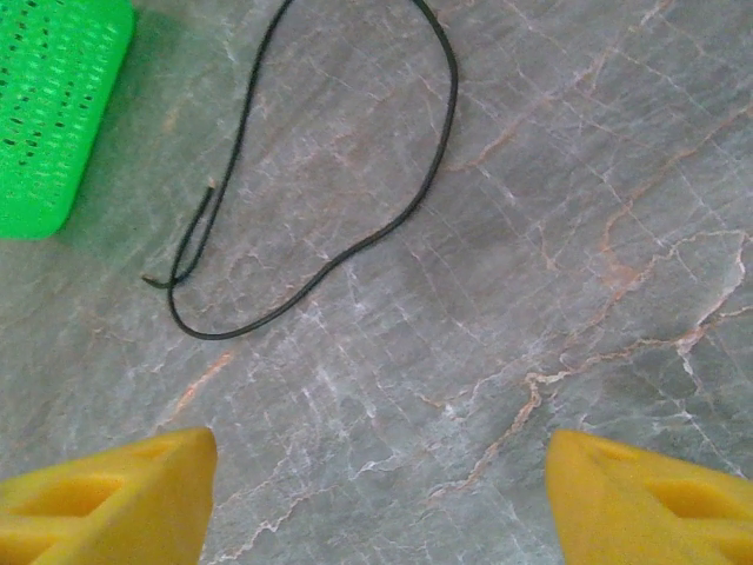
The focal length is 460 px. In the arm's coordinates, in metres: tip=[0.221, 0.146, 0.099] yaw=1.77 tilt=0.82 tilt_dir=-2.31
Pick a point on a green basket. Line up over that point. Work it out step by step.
Green basket: at (53, 106)
Spot straight below the gripper: (511, 411)
Gap right in the picture ≈ -0.282 m
Gap up in the picture ≈ 0.186 m
Picture right, in the arm's axes = (cos(yaw), sin(yaw)) = (cos(1.77), sin(1.77)) = (-0.198, 0.980)
Picture up, in the arm's axes = (-sin(yaw), cos(yaw)) = (-0.980, -0.198)
Move = gap right * picture right + gap up * picture up = -0.282 * (-0.198, 0.980) + 0.186 * (-0.980, -0.198) = (-0.126, -0.313) m
New position = tip + move = (0.221, 0.146) + (-0.126, -0.313) = (0.095, -0.167) m
Length of the move = sqrt((-0.126)^2 + (-0.313)^2) = 0.337 m
Lined up before moving (within 0.02 m)? 0.337 >= 0.02, so no
